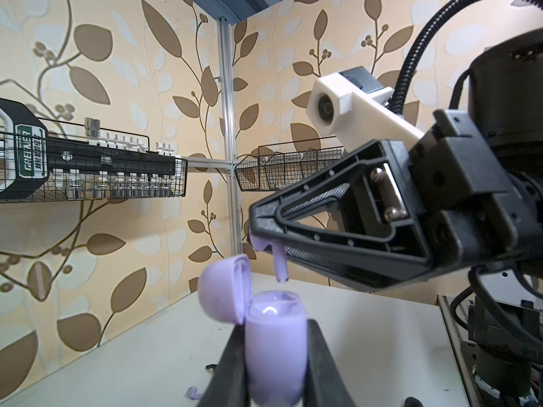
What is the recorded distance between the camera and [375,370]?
41.5cm

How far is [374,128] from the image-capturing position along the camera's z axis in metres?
0.15

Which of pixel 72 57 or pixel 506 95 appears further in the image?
pixel 72 57

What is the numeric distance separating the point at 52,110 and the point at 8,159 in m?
0.22

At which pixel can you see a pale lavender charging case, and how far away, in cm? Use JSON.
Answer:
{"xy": [276, 338], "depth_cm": 6.6}

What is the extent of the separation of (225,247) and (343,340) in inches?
22.99

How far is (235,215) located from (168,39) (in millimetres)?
616

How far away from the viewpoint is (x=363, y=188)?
12.2 cm

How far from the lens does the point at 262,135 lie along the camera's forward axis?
2.938 ft

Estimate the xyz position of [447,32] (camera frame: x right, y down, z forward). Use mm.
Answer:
(467, -423, 588)

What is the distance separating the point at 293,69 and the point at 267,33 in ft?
0.58

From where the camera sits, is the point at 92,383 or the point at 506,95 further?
the point at 92,383

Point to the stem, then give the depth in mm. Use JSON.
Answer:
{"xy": [280, 264], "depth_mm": 115}

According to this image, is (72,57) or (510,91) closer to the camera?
(510,91)

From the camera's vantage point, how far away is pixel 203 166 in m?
0.84

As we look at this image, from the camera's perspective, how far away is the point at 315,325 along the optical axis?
0.284 feet

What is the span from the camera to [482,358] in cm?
35.1

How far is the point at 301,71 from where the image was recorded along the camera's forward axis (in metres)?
0.80

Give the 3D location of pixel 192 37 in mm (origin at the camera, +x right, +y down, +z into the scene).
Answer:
(-277, -549, 810)
